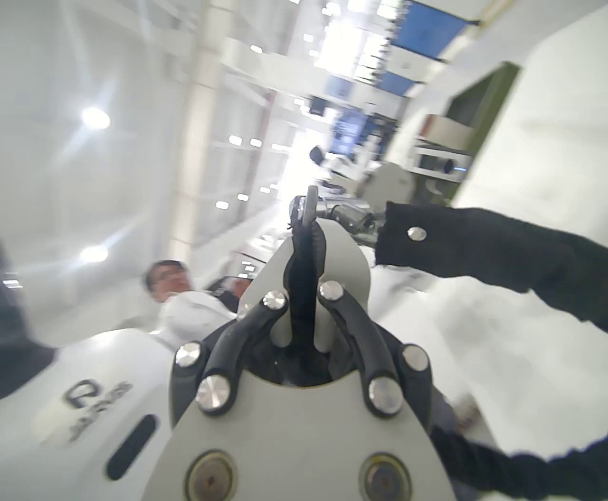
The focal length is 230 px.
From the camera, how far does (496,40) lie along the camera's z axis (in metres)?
2.117

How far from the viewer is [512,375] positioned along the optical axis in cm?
26.4

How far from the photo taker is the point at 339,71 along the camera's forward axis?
4.778 m

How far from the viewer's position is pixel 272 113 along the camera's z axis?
5.912 metres

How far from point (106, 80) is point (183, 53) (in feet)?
5.273

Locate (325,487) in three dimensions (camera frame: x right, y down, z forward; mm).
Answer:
(4, 48, 42)

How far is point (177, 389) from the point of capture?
6.1cm

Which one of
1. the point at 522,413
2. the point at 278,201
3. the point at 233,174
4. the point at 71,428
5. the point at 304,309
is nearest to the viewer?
the point at 304,309

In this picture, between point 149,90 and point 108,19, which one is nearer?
point 108,19

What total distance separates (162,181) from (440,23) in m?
5.177

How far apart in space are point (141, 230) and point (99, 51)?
2.827 m

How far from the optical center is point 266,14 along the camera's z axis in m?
4.398

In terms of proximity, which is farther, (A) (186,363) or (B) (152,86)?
(B) (152,86)

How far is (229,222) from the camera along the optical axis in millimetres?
6330

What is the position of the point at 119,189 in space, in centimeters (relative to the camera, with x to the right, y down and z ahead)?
(-314.9, -90.2, 371.8)

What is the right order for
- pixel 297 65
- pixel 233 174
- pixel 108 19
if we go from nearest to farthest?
pixel 108 19
pixel 297 65
pixel 233 174

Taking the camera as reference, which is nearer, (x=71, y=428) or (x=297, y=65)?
(x=71, y=428)

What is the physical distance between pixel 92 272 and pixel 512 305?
501.2 cm

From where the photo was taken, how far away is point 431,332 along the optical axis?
45.9 cm

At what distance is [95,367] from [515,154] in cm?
71.5

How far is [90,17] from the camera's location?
2.567 metres

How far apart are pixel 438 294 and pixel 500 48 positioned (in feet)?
9.832

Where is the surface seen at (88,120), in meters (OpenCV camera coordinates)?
(-3.153, -1.772, 3.038)
